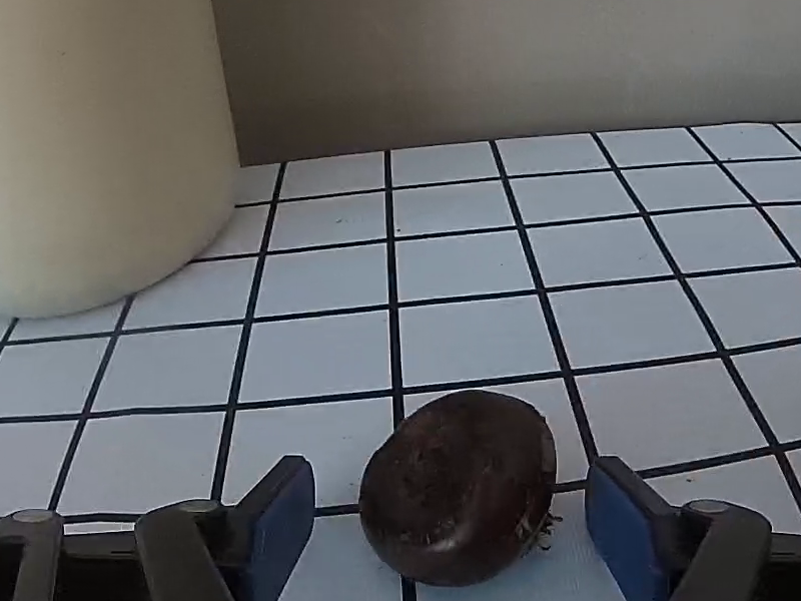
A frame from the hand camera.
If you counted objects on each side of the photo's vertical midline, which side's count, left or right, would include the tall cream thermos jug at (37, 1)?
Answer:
left
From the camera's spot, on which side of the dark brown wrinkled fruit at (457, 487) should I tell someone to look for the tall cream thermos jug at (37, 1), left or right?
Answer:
left
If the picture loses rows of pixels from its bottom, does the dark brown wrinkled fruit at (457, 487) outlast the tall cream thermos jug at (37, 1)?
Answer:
no
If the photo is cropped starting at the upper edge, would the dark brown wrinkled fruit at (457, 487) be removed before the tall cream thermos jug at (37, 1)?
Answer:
no
